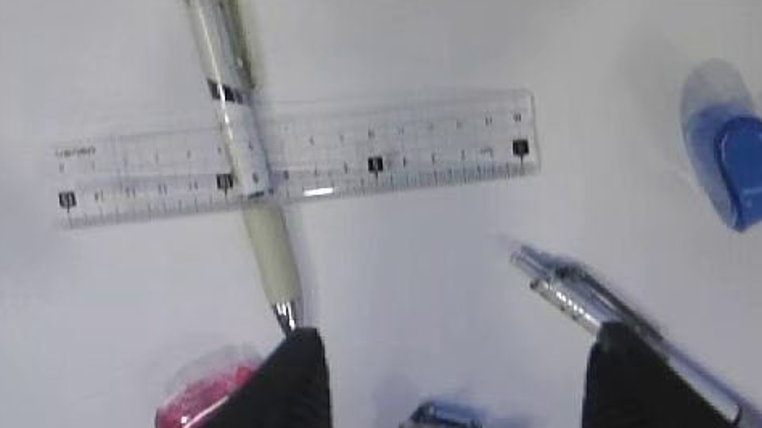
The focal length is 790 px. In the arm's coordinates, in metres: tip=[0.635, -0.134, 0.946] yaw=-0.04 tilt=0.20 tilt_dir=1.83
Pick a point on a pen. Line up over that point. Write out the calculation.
Pen: at (565, 283)
Where the gripper would land: (470, 152)
Error right in the picture ≈ 0.033 m
Error up in the picture ≈ -0.044 m
Picture right, in the arm's axes = (cos(yaw), sin(yaw)) = (cos(-0.04), sin(-0.04)) = (0.999, -0.040)
Picture up, in the arm's axes = (-sin(yaw), cos(yaw)) = (0.040, 0.999)
Move = error right · picture right + error up · picture up = 0.033 · (0.999, -0.040) + (-0.044) · (0.040, 0.999) = (0.031, -0.045) m
Target = tip + move = (0.635, -0.134) + (0.031, -0.045) = (0.666, -0.179) m
Length of the move = √(0.031² + (-0.045)²) = 0.055 m
Lined up to begin with (within 0.02 m)? 0.055 ≥ 0.02, so no
